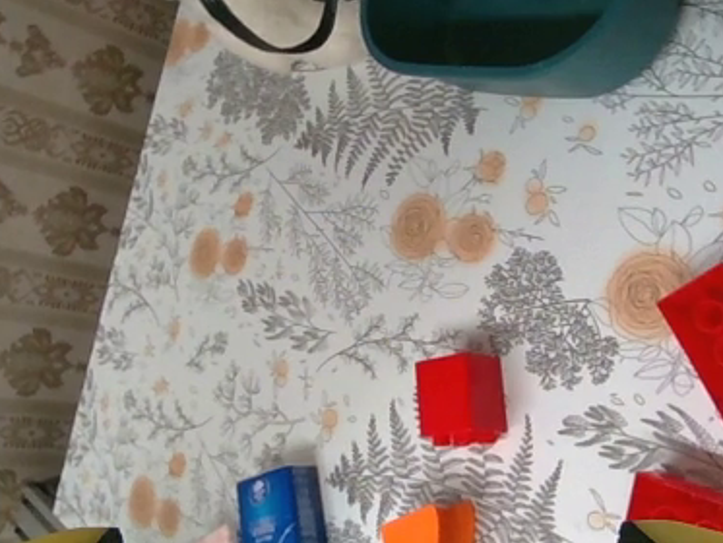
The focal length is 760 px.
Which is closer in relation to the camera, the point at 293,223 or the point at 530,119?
the point at 530,119

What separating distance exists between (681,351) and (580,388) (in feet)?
0.165

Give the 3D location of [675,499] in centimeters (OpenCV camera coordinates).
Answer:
(12.3, 8.9, 29.5)

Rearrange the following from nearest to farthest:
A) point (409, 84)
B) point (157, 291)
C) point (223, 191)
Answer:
point (409, 84), point (223, 191), point (157, 291)

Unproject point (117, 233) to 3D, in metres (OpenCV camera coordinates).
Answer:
(-0.248, -0.038, 0.768)

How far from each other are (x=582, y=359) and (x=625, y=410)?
0.031 m

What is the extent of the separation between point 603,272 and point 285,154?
265mm

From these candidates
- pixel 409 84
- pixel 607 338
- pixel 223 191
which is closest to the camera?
pixel 607 338

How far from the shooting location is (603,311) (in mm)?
353

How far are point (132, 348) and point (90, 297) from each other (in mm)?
144

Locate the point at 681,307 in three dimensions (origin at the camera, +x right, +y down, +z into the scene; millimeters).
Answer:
(130, 15, 306)

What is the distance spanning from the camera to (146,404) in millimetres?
615

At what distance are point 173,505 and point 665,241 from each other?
405mm

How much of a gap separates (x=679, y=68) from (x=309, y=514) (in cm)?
31.3

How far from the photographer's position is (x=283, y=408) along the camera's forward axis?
0.498 m

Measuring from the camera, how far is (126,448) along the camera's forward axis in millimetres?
626

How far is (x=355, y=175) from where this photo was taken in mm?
488

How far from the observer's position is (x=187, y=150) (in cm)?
64.1

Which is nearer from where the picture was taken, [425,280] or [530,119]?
[530,119]

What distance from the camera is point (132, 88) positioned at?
75.3cm

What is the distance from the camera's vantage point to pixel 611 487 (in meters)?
0.336

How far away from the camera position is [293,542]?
43.4cm

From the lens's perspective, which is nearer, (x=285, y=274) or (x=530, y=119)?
(x=530, y=119)
